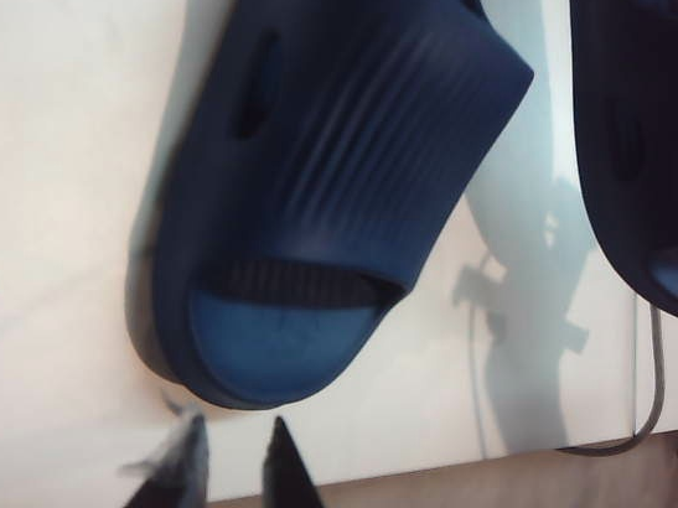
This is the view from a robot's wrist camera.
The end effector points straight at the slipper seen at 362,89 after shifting 1.2 inches to the right and 1.1 inches up.
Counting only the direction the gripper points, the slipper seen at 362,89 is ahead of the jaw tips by 4.1 inches.
